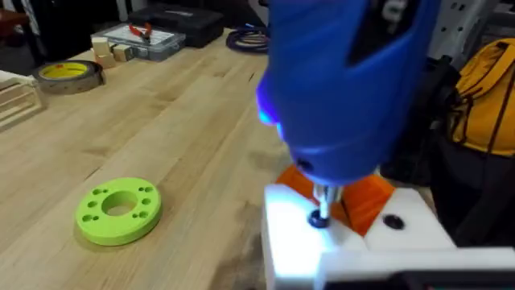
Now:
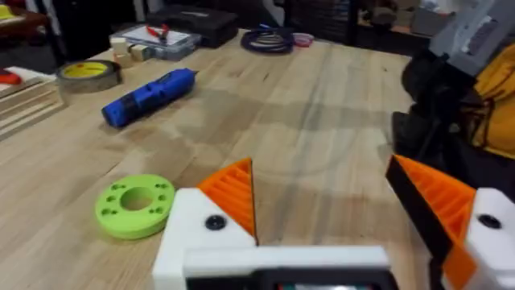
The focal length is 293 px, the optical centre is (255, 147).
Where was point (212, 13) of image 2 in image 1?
[196, 12]
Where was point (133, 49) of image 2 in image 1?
[116, 49]
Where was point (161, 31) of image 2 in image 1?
[144, 31]
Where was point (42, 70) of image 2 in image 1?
[18, 71]
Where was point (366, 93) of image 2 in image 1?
hidden
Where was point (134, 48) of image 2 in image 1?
[117, 48]
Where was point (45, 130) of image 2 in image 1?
[22, 134]
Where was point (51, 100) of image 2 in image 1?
[28, 102]
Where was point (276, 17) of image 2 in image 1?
[261, 16]
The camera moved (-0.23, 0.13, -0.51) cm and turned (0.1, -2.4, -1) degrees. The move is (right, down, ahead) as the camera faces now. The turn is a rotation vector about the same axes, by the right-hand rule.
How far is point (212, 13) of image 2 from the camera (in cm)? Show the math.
Match in image 1: (196, 12)
Lens distortion: small
With the camera's turn undone = (196, 12) rotated by (-0.1, 2.4, 1) degrees = (211, 13)
Shift in x = 211 − 212 = -1 px, too small to triangulate
Estimated depth ≈ 87.5 cm
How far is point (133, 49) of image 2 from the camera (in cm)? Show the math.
Match in image 1: (116, 49)
Lens distortion: small
With the camera's turn undone = (116, 49) rotated by (-0.1, 2.4, 1) degrees = (133, 49)
Shift in x = 133 − 133 = 0 px, too small to triangulate
Estimated depth ≈ 69.2 cm
